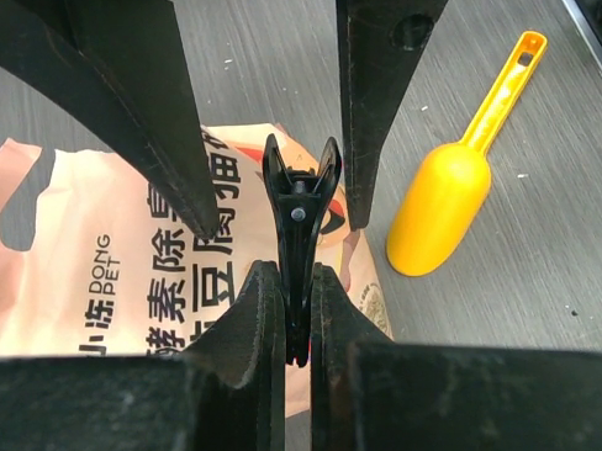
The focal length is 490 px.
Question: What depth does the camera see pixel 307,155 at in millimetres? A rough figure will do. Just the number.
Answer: 333

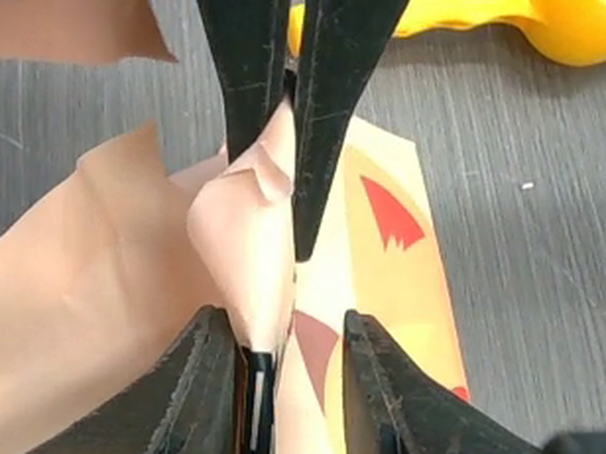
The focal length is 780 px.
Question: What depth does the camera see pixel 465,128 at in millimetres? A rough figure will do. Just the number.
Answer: 367

